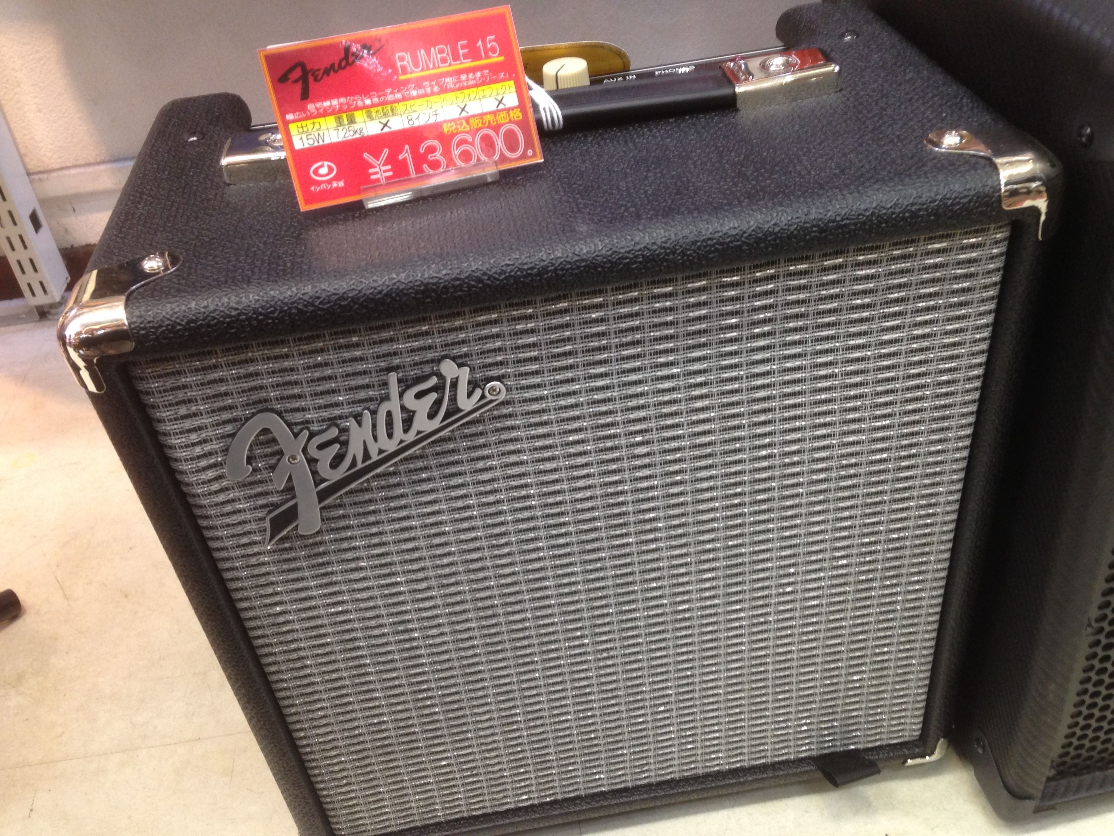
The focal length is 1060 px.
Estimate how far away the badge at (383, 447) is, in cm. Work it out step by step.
Edge pixels: (266, 547), (499, 381)
Real size ≈ 11.8 cm
Apparent size = √((499 - 266)² + (547 - 381)²) = 286 px
Depth = focal length · real size / apparent size = 1060 · 11.8 / 286 = 43.7 cm
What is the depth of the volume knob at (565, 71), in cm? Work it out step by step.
Edge pixels: (542, 74), (589, 74)
Real size ≈ 2.3 cm
Apparent size = 589 - 542 = 47 px
Depth = focal length · real size / apparent size = 1060 · 2.3 / 47 = 51.9 cm
